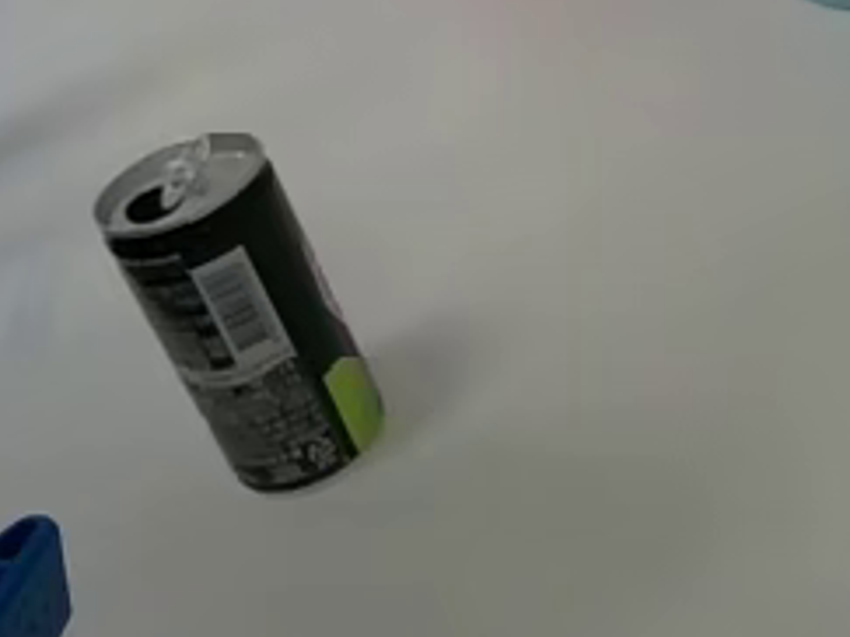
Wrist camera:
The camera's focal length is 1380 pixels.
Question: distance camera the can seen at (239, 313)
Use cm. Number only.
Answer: 39.2

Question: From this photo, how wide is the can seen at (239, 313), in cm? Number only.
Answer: 5.0

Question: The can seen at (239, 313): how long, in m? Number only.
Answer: 0.112

